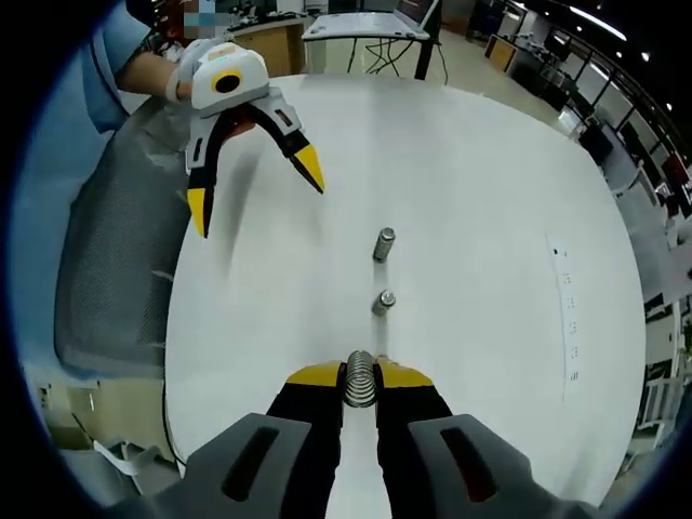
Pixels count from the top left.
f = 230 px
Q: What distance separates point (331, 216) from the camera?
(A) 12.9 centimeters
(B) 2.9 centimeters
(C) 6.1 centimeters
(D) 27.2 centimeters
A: D
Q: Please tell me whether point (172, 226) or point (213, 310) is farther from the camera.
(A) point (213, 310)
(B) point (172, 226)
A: B
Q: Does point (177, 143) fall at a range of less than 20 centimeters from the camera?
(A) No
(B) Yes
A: A
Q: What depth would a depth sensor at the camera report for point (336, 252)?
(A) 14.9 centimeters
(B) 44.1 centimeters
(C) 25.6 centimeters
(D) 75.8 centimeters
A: C
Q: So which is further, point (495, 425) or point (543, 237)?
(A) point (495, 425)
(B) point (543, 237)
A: B
